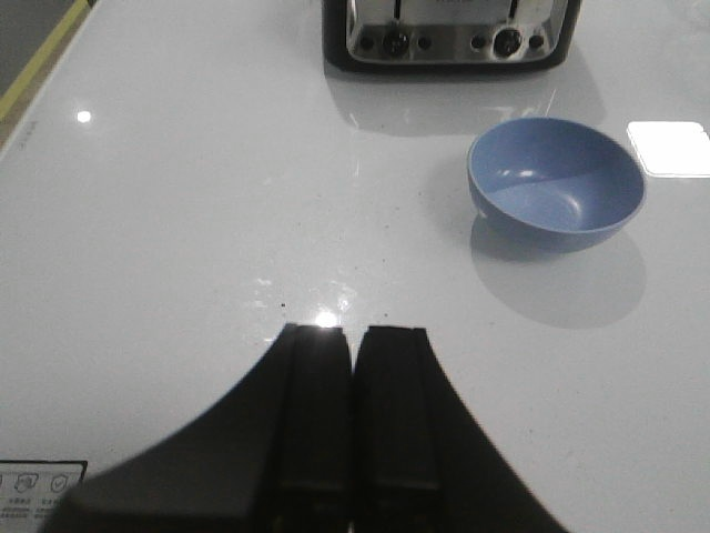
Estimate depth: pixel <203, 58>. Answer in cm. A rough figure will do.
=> Roughly 64 cm
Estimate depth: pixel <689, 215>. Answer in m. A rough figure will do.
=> Roughly 0.47 m
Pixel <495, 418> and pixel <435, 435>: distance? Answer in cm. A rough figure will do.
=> Roughly 30 cm
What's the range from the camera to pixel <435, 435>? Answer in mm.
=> Roughly 82 mm
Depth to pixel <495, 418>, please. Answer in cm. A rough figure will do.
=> Roughly 36 cm
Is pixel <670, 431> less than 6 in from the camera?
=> No
